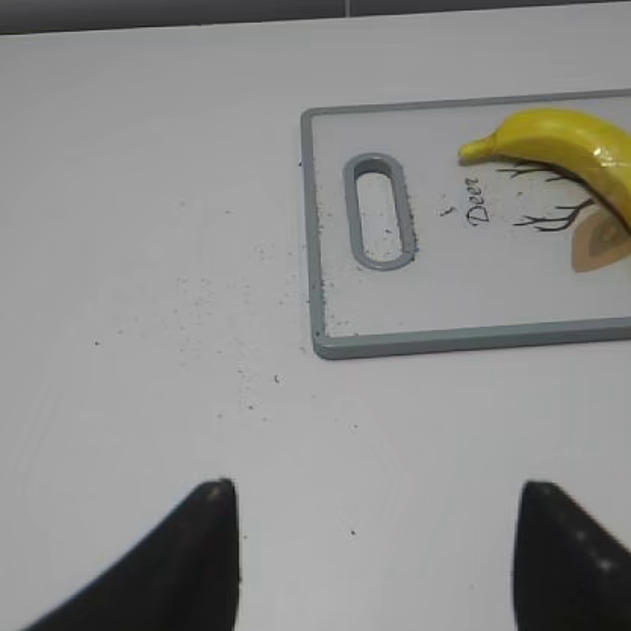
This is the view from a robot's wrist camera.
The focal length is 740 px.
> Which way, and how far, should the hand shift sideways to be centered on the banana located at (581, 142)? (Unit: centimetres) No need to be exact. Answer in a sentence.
Relative to the jaws, the side-to-side position of the banana located at (581, 142) is 13 cm right.
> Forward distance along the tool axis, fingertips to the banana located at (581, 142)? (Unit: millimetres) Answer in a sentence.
The fingertips would draw even with the banana located at (581, 142) after a forward move of 380 mm.
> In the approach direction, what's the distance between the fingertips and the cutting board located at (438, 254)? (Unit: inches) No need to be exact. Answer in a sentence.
In the pointing direction, the distance still to close between the jaws and the cutting board located at (438, 254) is 14 in.
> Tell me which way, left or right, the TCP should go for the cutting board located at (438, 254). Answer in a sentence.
The lateral correction needed for the cutting board located at (438, 254) is to the right.
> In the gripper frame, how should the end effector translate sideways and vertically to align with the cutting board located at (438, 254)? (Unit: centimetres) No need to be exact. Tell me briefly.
It's 4 cm right and 4 cm down.
